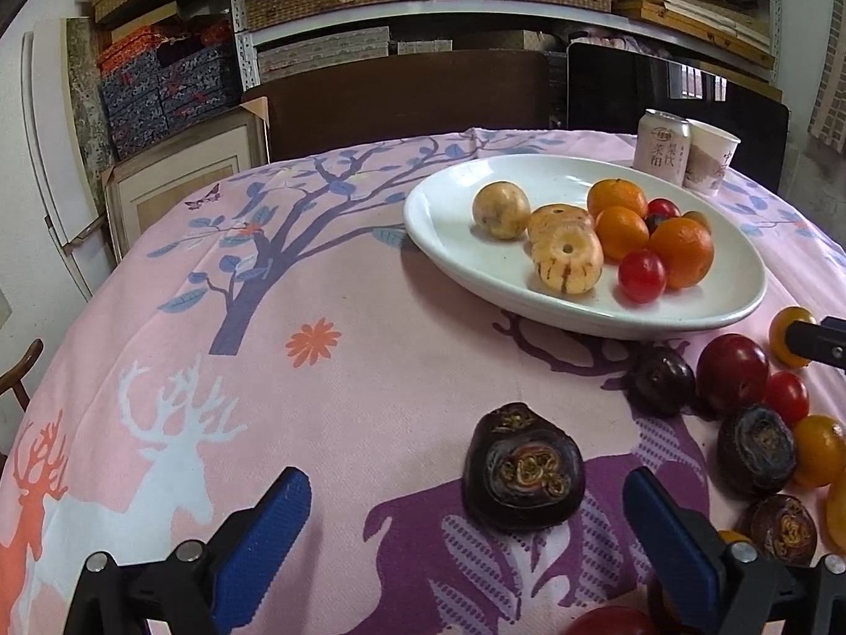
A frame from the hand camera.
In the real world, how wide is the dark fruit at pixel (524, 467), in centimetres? Probably around 4.2 centimetres.
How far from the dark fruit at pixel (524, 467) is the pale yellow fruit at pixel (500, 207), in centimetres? It's about 17.5 centimetres.
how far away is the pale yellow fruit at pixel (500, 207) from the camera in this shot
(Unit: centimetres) 23.2 centimetres, roughly.
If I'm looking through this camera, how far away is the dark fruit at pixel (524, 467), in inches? Close to 4.8 inches.
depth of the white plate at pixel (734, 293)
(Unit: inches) Maybe 7.7 inches.
